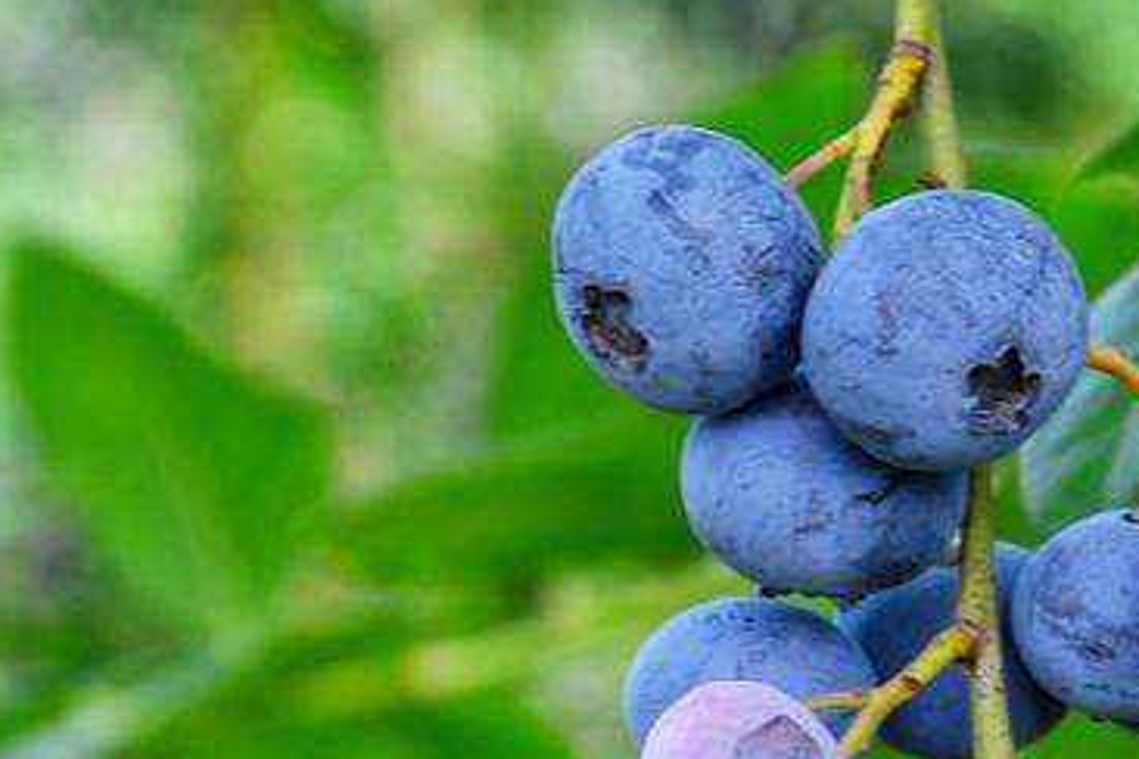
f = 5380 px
The width of the ripe blue blueberry @ <944, 328> is 0.6 inches.
